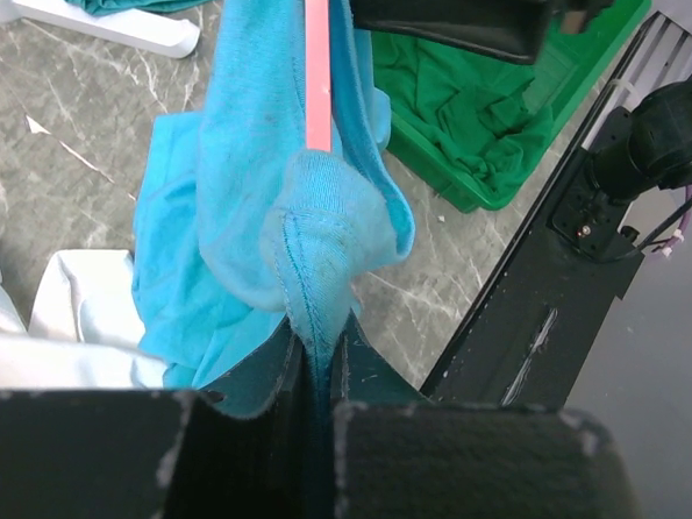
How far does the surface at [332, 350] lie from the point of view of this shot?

4.0 inches

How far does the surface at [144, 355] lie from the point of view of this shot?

14.0 inches

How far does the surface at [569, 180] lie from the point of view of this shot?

19.9 inches

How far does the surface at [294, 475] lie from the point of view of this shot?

2.6 inches

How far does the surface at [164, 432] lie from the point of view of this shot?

1.3 inches

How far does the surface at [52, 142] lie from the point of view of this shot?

15.8 inches

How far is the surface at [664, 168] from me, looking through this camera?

16.0 inches

